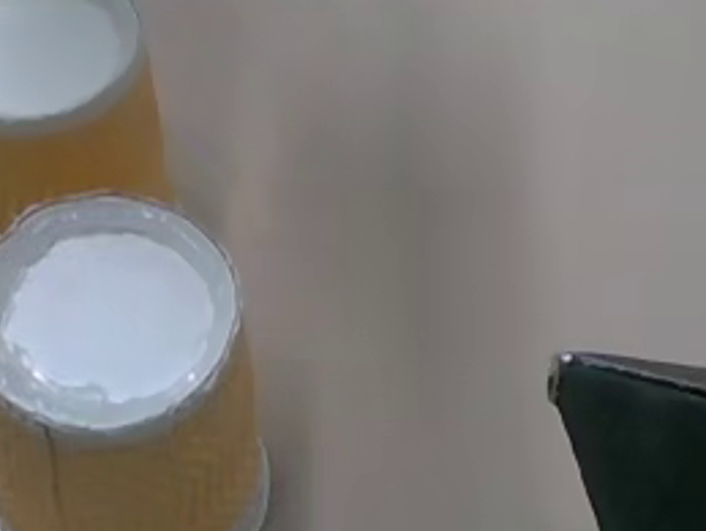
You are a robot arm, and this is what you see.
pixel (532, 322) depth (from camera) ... 30.1 centimetres
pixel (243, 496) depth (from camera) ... 23.5 centimetres
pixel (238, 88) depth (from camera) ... 33.8 centimetres
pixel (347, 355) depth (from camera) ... 28.7 centimetres
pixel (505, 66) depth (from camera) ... 35.8 centimetres
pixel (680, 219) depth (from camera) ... 32.8 centimetres
